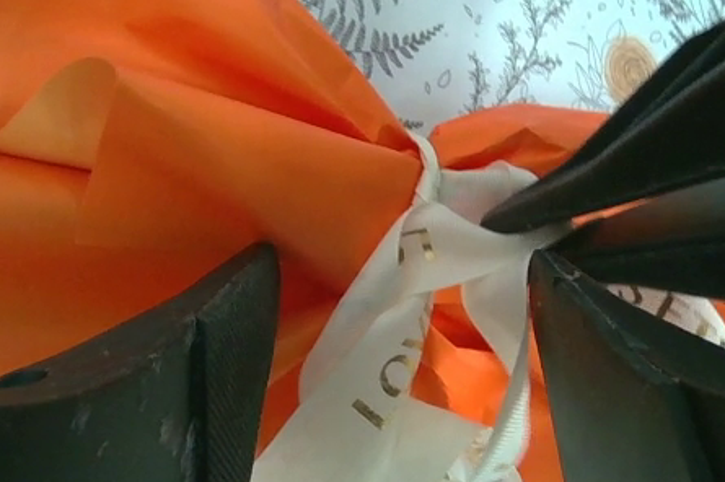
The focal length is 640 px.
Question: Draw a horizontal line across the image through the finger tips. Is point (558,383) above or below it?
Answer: In the image, point (558,383) is below the finger tips.

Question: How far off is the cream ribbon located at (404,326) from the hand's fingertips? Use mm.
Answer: Around 15 mm, I'd say.

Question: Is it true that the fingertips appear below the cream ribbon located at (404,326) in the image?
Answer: No.

